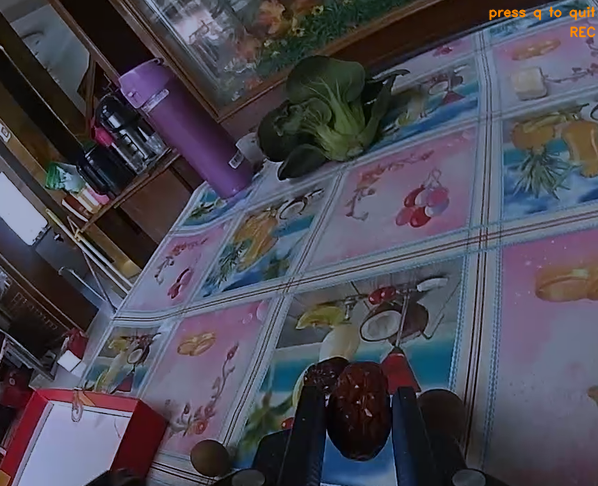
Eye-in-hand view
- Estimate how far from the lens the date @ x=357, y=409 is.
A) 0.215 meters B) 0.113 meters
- B
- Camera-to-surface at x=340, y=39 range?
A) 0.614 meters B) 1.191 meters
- B
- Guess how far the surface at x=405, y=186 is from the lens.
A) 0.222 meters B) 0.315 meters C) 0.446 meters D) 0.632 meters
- B
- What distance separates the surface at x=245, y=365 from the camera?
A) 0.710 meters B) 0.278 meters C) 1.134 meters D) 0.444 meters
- B
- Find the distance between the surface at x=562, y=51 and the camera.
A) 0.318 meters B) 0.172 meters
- A
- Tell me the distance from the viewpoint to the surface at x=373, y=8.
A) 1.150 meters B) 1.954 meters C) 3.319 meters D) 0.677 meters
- A
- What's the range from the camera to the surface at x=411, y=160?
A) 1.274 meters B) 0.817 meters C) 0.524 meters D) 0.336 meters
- D
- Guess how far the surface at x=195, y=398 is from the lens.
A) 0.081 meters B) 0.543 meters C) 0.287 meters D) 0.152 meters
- C
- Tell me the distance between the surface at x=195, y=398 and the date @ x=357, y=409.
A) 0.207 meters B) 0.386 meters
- A
